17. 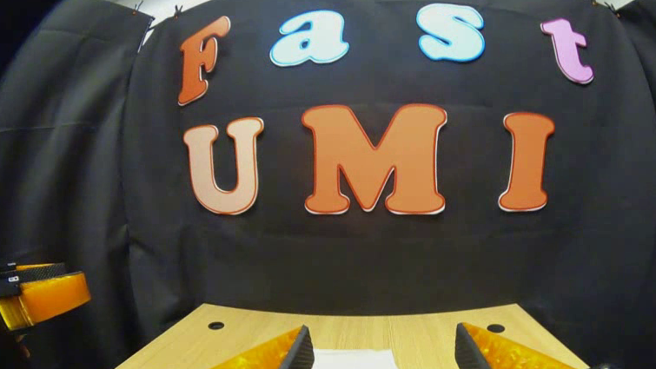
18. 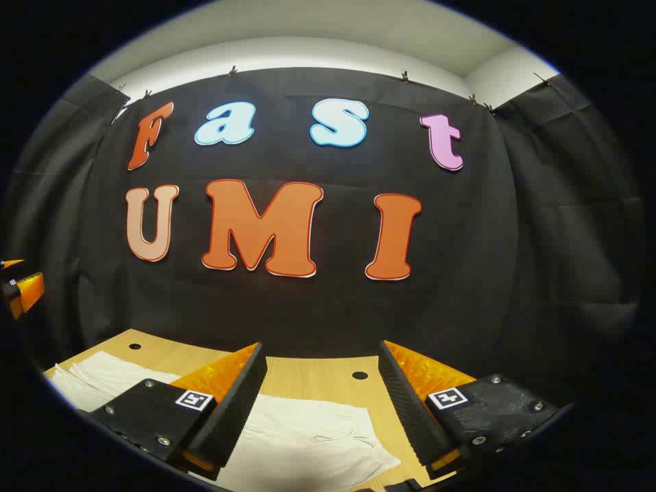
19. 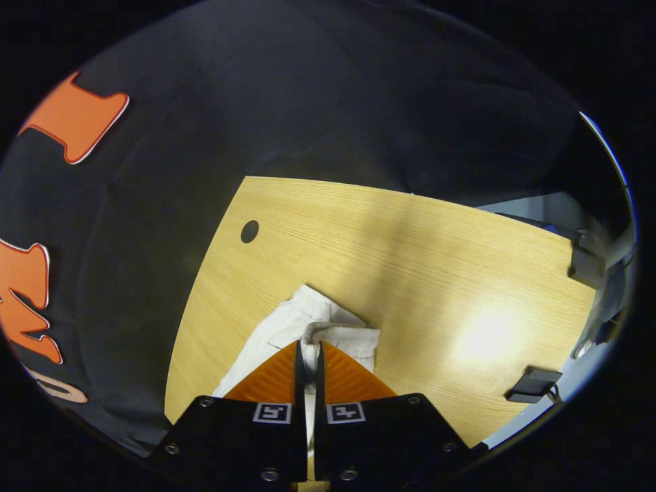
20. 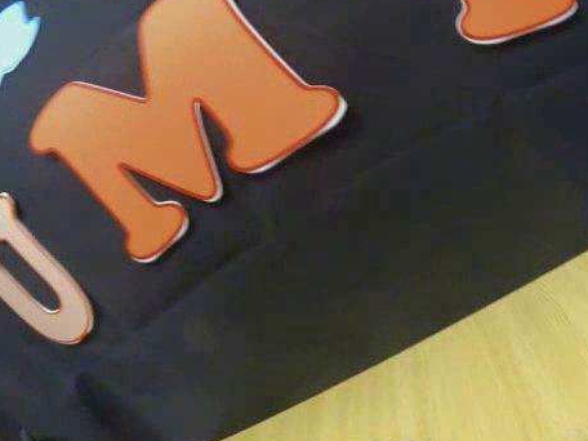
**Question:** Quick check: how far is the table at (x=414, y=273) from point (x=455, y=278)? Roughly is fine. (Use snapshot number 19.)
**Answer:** ~6 cm.

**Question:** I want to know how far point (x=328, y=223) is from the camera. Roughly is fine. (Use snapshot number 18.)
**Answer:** ~66 cm.

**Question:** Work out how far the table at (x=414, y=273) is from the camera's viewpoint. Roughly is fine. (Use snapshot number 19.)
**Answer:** ~27 cm.

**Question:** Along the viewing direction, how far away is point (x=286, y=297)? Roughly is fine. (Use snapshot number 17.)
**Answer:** ~80 cm.

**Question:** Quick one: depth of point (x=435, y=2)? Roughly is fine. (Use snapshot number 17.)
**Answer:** ~60 cm.

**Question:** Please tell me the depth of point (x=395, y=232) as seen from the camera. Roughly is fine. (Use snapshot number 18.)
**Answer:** ~69 cm.

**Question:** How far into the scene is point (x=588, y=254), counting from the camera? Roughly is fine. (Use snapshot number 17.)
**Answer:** ~57 cm.

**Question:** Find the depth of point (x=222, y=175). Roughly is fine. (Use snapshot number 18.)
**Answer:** ~60 cm.

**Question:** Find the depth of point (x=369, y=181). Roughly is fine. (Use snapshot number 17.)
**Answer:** ~69 cm.

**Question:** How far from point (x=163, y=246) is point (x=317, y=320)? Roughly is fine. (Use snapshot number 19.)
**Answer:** ~37 cm.

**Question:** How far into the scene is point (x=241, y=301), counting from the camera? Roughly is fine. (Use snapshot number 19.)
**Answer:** ~39 cm.

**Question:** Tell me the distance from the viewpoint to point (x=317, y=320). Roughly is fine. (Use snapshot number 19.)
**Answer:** ~29 cm.

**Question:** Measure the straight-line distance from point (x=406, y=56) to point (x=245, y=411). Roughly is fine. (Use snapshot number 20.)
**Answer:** ~71 cm.

